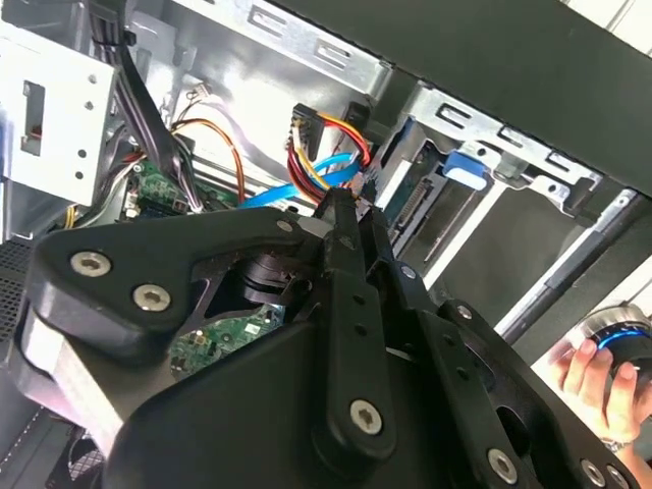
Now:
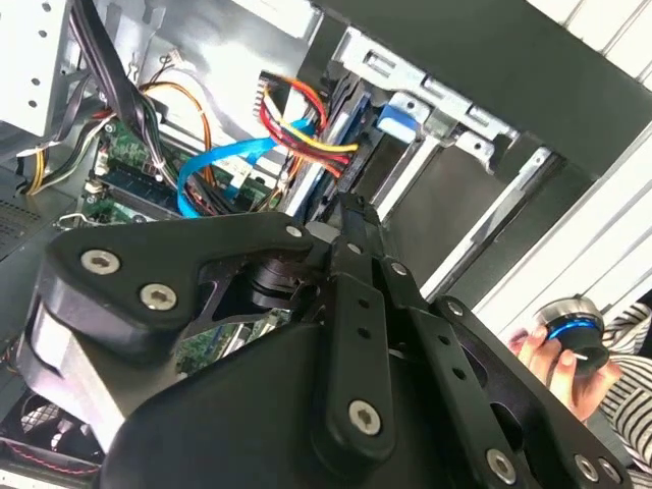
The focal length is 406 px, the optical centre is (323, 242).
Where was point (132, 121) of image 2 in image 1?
[169, 169]
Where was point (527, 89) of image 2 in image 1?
[616, 132]
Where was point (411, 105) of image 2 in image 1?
[482, 152]
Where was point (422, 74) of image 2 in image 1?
[499, 125]
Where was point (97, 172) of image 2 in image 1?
[128, 214]
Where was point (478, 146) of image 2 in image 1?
[553, 188]
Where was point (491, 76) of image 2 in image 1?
[577, 123]
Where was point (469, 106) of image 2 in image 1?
[549, 152]
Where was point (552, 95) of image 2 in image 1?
[644, 136]
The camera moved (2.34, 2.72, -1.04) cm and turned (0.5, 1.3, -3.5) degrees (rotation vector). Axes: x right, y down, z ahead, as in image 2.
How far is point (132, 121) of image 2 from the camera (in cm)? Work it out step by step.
In image 1: (169, 169)
Lens distortion: small
With the camera's turn undone = (169, 169) rotated by (-0.5, -1.3, 3.5) degrees = (163, 162)
Disparity in y = 162 − 121 = 41 px
Pixels from centre = 162 − 242 = -80 px
Depth = (focal length × move down − pixels from centre × move ahead) ÷ disparity = (406 × 2.72 − (-80) × (-1.04)) ÷ 41 = (1104.32 − 83.2) ÷ 41 = 1021.12 ÷ 41 = 24.9 cm
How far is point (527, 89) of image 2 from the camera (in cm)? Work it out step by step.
In image 1: (616, 132)
Lens distortion: small
With the camera's turn undone = (616, 132) rotated by (-0.5, -1.3, 3.5) degrees = (608, 155)
Disparity in x = 608 − 527 = 81 px
Pixels from centre = 608 − 323 = 285 px
Depth = (focal length × move right − pixels from centre × move ahead) ÷ disparity = (406 × 2.34 − 285 × (-1.04)) ÷ 81 = (950.04 − (-296.4)) ÷ 81 = 1246.44 ÷ 81 = 15.4 cm
